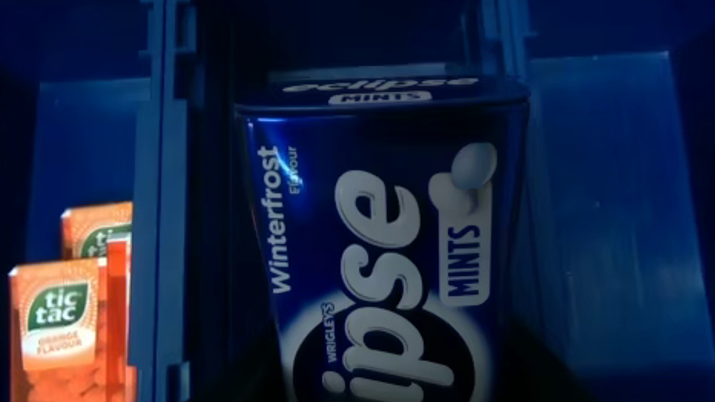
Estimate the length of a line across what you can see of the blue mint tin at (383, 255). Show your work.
Physical size ~ 3.3 cm
Edge pixels: (266, 257), (507, 253)
Size in pixels = sqrt((507 - 266)**2 + (257 - 253)**2) = 241 px
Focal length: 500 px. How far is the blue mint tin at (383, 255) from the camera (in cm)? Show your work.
Distance from the camera = focal length * physical size / size in pixels = 500 * 3.3 / 241 = 6.8 cm
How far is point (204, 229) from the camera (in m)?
0.148
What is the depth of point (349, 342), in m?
0.069
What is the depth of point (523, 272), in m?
0.133
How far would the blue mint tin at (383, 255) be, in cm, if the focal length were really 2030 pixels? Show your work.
Distance from the camera = focal length * physical size / size in pixels = 2030 * 3.3 / 241 = 27.8 cm
